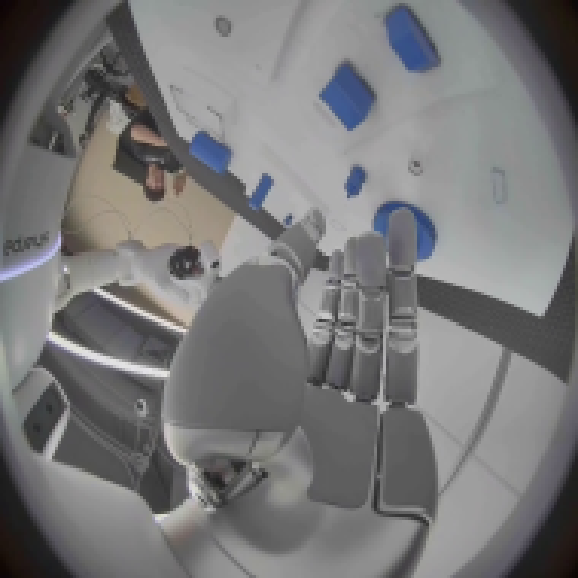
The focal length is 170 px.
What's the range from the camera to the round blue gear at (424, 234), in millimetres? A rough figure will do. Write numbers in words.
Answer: One hundred two millimetres
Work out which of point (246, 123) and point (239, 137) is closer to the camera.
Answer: Point (246, 123)
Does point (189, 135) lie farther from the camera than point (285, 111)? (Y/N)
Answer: Y
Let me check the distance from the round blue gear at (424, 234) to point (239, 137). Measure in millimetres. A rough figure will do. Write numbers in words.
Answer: Two hundred seven millimetres
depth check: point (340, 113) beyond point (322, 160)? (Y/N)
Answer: N
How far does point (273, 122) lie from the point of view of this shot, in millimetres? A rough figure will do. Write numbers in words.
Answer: One hundred twelve millimetres
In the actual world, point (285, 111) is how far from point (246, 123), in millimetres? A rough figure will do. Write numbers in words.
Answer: Fifty-eight millimetres
